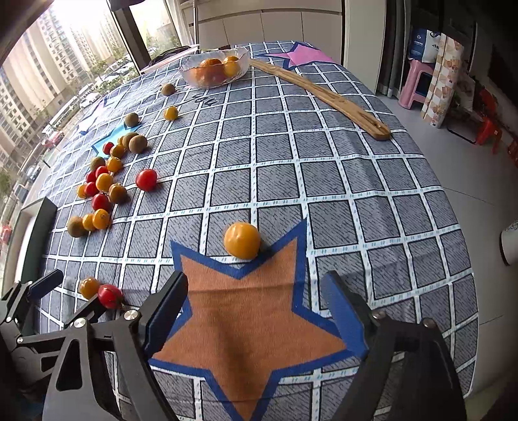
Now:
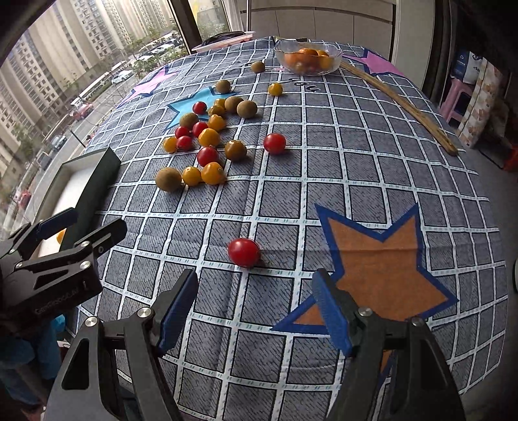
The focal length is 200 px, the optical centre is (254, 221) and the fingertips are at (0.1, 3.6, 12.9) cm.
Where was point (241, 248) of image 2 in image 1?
[104, 291]
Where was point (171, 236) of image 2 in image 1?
[79, 277]
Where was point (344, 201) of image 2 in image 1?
[200, 233]
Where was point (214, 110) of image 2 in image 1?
[115, 150]
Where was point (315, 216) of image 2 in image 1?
[169, 254]
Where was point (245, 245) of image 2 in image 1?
[106, 288]
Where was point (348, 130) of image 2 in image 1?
[229, 143]
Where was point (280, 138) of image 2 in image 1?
[149, 174]
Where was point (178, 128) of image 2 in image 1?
[88, 173]
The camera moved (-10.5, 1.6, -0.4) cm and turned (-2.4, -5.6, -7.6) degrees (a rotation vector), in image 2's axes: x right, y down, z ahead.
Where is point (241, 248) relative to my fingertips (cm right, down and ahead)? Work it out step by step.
In image 1: (104, 291)
Lens distortion: too large to triangulate
Depth: about 13.6 cm
Right of the camera = (x - centre x) * depth / focal length = (241 - 254) * 13.6 / 200 = -0.9 cm
Down from the camera = (y - centre y) * depth / focal length = (248 - 221) * 13.6 / 200 = 1.8 cm
Offset = (right, down, depth) - fingertips = (-0.9, 1.8, 13.6) - (0.1, 3.6, 12.9) = (-1.0, -1.8, 0.7) cm
Between the fingers? maybe
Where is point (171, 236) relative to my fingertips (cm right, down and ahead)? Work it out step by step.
In image 1: (79, 277)
Lens distortion: too large to triangulate
Depth: about 17.2 cm
Right of the camera: about -7.6 cm
Down from the camera: about 1.4 cm
Offset = (right, down, depth) - fingertips = (-7.6, 1.4, 17.2) - (0.1, 3.6, 12.9) = (-7.7, -2.2, 4.3) cm
Between the fingers? no
